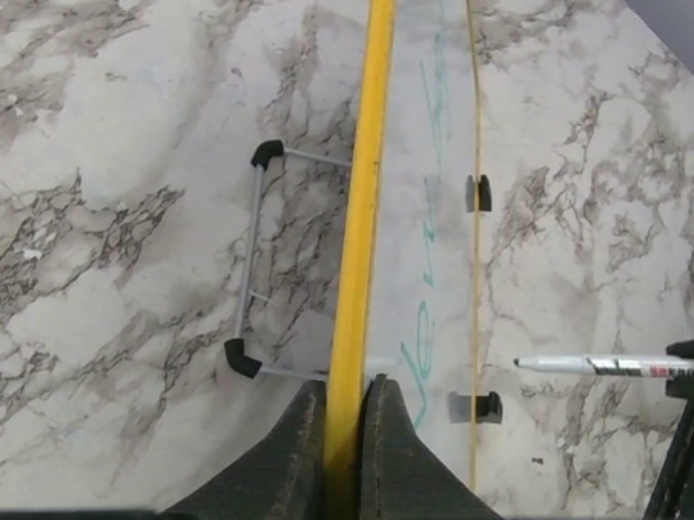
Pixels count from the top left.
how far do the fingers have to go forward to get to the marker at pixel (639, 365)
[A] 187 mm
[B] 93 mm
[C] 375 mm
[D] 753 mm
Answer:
B
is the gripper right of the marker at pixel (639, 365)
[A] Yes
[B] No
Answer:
B
